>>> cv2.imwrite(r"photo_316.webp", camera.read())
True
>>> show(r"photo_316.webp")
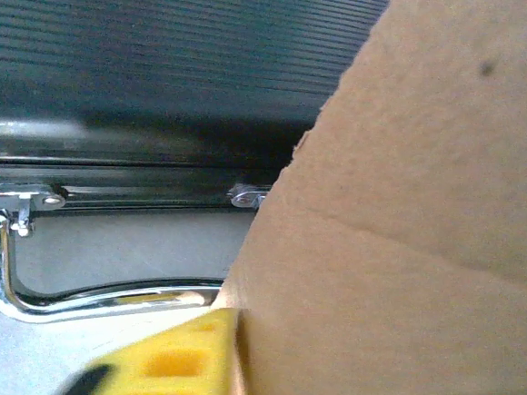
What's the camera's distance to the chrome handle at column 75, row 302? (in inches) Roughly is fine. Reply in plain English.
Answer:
The z-distance from the camera to the chrome handle at column 75, row 302 is 5 inches.
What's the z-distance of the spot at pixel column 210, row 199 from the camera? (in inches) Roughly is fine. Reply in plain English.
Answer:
The spot at pixel column 210, row 199 sits 5 inches from the camera.
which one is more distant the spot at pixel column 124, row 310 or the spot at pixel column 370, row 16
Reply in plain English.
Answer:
Comparing the spot at pixel column 370, row 16 and the spot at pixel column 124, row 310, the more distant object is the spot at pixel column 370, row 16.
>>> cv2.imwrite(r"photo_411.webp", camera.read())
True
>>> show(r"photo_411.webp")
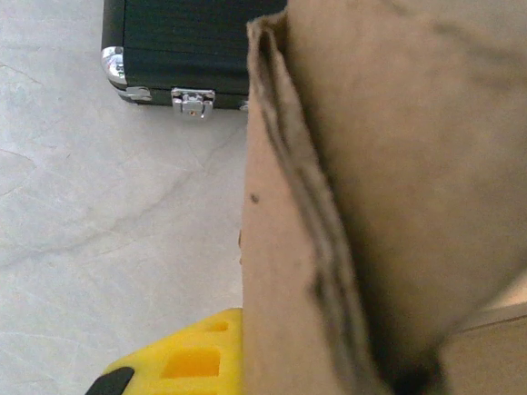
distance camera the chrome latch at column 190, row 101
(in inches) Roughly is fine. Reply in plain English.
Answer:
The chrome latch at column 190, row 101 appears at a camera distance of 9 inches.
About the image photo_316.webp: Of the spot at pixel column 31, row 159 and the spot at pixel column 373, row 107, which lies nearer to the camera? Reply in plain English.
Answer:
Comparing the spot at pixel column 31, row 159 and the spot at pixel column 373, row 107, the smaller distance from the camera belongs to the spot at pixel column 373, row 107.
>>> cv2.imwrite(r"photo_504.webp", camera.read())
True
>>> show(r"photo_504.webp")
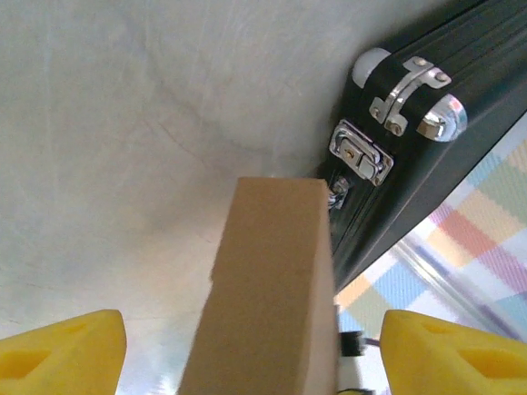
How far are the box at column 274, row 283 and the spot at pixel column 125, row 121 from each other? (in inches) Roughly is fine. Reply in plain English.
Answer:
The box at column 274, row 283 and the spot at pixel column 125, row 121 sit about 3 inches from each other.
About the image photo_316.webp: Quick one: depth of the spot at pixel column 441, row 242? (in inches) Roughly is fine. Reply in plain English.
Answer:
The camera is separated from the spot at pixel column 441, row 242 by 2 inches.
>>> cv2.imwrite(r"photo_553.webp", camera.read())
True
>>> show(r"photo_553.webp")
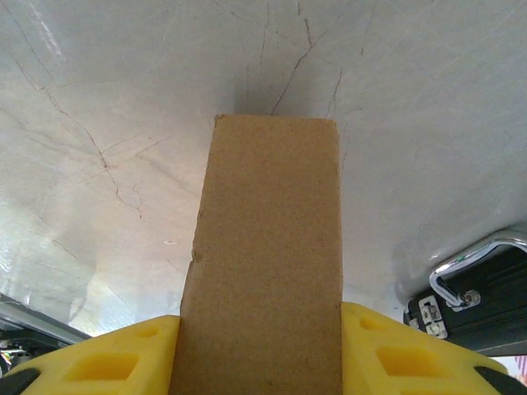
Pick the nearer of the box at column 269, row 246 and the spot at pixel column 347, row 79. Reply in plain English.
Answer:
Of the spot at pixel column 347, row 79 and the box at column 269, row 246, the one nearer the lens is the box at column 269, row 246.
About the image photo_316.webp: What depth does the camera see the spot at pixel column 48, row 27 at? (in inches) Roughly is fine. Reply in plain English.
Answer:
The distance between the camera and the spot at pixel column 48, row 27 comes out to 4 inches.
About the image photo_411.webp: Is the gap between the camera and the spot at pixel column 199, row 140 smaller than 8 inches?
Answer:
no
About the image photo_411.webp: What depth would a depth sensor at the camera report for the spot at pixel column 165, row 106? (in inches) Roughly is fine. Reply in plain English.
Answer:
Relative to the camera, the spot at pixel column 165, row 106 sits at a depth of 10 inches.
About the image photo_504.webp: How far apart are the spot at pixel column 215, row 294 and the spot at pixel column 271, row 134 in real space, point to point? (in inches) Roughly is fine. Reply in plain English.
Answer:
Going straight from the spot at pixel column 215, row 294 to the spot at pixel column 271, row 134 covers 4 inches.
